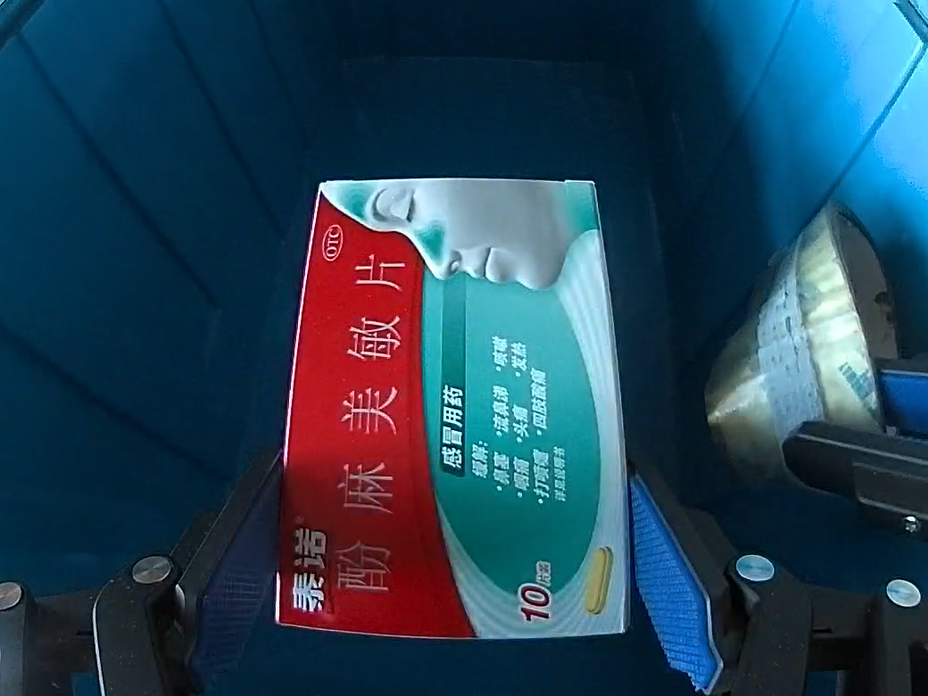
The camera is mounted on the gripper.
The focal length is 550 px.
[request] Judging by the image, how wide do you think the box is?
a: 3 cm b: 14 cm c: 28 cm d: 7 cm
[reply] d
[request] Estimate how far from the lens the blue bin is.
a: 33 cm b: 20 cm
[reply] b
[request] what is distance between the box at 457,497 and the blue bin at 51,352
a: 21 cm b: 40 cm
[reply] a
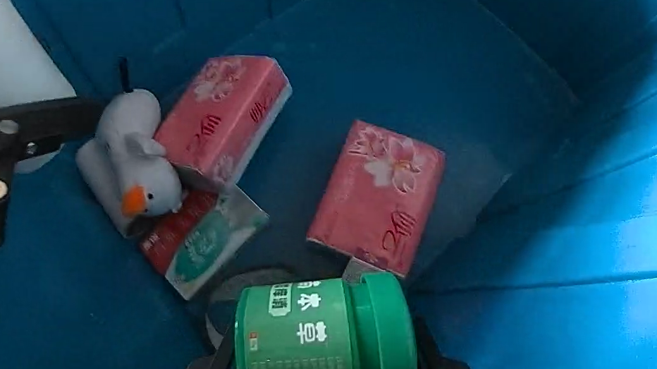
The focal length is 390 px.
[request] Judging by the image, how wide do you think the pink tissue pack at 373,211 is?
a: 24 cm b: 14 cm c: 9 cm
[reply] c
[request] Estimate how far from the lens the pink tissue pack at 373,211 is.
a: 13 cm b: 48 cm c: 31 cm d: 20 cm
[reply] c
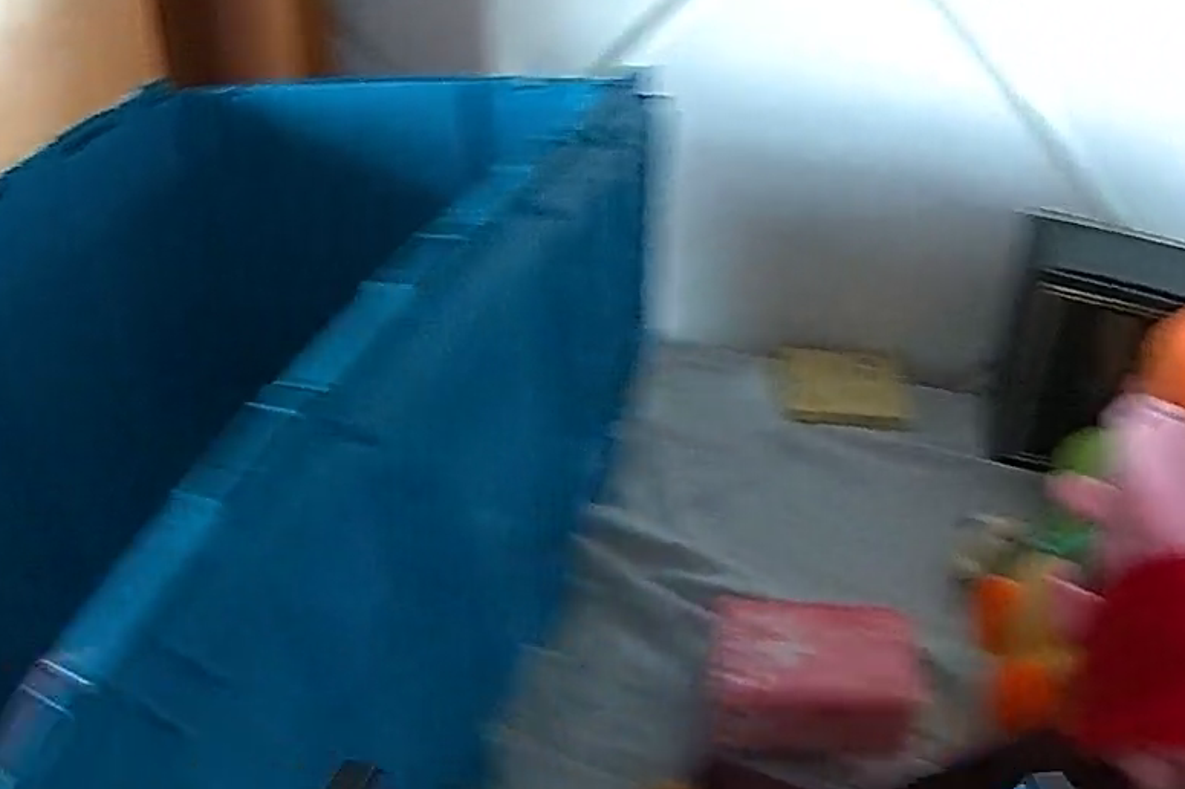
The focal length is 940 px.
[request] Judging by the image, how wide do you think the small box at 801,673 is?
a: 52 cm b: 6 cm c: 25 cm d: 12 cm
[reply] d
[request] Estimate how far from the lens the small box at 801,673 is.
a: 51 cm b: 21 cm c: 33 cm d: 14 cm
[reply] a
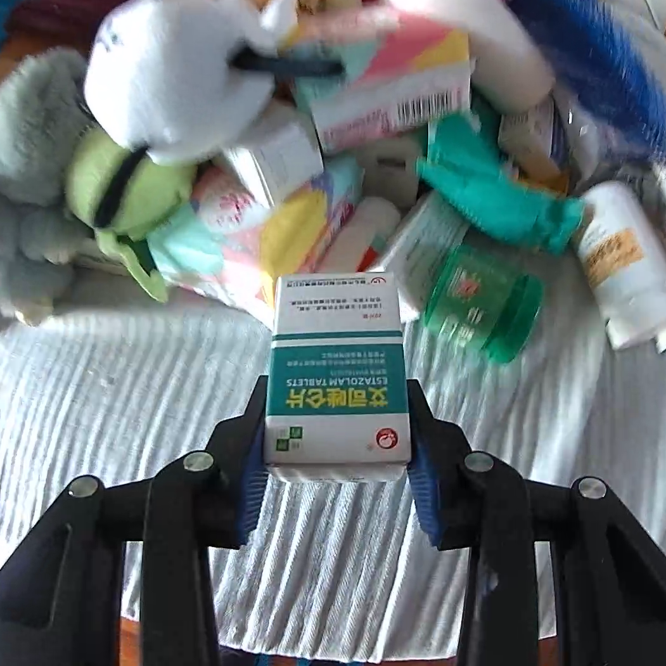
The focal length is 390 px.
[request] Estimate how far from the lens the small box at 336,410 is.
a: 9 cm b: 19 cm
[reply] a
